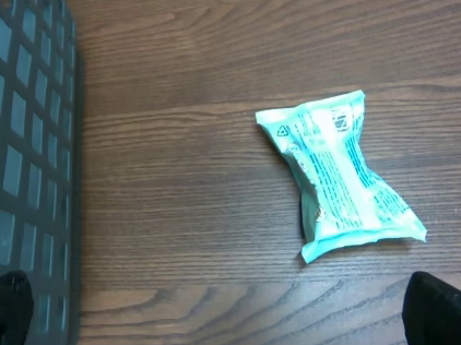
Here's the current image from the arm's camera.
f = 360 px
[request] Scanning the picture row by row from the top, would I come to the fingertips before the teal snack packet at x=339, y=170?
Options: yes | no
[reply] no
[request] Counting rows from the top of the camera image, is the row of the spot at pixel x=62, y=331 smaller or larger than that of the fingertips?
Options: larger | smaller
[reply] larger
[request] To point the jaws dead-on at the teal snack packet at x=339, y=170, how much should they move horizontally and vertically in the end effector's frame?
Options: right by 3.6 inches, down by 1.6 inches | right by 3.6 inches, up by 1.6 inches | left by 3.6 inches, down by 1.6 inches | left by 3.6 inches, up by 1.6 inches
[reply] right by 3.6 inches, down by 1.6 inches
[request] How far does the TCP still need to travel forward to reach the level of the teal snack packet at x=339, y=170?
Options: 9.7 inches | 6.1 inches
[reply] 6.1 inches
